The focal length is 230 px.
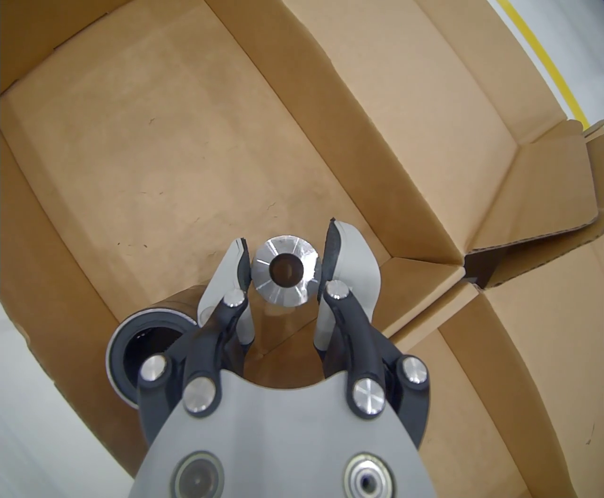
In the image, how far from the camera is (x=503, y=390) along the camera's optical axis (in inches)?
5.89

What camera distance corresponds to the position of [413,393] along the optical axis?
2.45 inches

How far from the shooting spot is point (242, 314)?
8.9cm

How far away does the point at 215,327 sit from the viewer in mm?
78

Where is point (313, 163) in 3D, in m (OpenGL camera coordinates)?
(0.016, 0.060, -0.177)

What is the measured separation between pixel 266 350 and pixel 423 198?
0.489 feet

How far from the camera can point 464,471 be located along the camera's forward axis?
183 millimetres

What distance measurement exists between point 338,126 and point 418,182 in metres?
0.059

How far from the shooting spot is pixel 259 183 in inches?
6.87

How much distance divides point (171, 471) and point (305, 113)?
18.3 centimetres

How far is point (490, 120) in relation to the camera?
20.0 centimetres

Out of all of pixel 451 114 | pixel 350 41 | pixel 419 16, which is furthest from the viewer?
pixel 419 16

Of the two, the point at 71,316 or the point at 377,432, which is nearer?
the point at 377,432

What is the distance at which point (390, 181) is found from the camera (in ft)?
0.419

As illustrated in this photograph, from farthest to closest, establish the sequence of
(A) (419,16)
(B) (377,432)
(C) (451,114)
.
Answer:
(A) (419,16), (C) (451,114), (B) (377,432)

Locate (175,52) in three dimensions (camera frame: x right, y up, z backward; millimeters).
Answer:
(-92, 150, -172)

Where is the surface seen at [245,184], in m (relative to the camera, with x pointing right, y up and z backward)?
(-0.036, 0.043, -0.174)

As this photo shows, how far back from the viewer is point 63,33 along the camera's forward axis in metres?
0.158

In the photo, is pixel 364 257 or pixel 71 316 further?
pixel 71 316

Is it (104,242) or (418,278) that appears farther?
(104,242)

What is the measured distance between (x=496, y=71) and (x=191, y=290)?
346 millimetres

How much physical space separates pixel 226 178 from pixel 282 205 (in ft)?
0.155

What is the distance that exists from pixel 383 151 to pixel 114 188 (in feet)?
0.621
